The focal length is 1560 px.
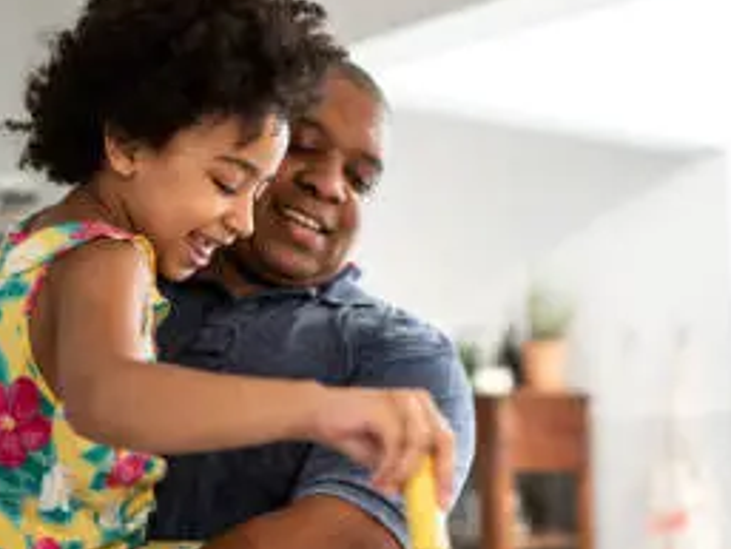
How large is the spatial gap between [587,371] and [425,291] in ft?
1.96

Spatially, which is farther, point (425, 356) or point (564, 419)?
point (564, 419)

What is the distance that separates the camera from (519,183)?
16.4 ft

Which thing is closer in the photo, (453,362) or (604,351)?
(453,362)

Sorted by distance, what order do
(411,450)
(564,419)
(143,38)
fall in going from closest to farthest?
(411,450), (143,38), (564,419)

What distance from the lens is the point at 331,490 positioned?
47.2 inches

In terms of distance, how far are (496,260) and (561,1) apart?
184 centimetres

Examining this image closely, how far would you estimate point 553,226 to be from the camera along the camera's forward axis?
4983 mm

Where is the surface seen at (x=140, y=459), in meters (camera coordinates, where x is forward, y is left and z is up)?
(1.14, 0.16, -0.13)

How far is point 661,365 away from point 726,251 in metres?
0.40

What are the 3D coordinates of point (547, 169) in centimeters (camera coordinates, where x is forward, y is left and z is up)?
(502, -59, 34)

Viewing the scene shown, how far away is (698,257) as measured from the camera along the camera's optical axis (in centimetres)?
456

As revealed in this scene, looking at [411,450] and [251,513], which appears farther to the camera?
[251,513]

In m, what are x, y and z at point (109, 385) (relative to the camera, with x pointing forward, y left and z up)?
(1.01, 0.16, -0.07)

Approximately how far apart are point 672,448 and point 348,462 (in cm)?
347

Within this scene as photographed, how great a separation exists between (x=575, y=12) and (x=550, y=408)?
67.1 inches

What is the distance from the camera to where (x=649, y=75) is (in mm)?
4207

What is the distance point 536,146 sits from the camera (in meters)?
5.05

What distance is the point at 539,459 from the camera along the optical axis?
4553mm

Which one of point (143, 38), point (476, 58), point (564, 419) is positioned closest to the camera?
point (143, 38)

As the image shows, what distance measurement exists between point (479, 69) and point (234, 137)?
273cm

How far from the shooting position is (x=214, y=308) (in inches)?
56.2

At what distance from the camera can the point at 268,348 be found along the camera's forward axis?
1.36m
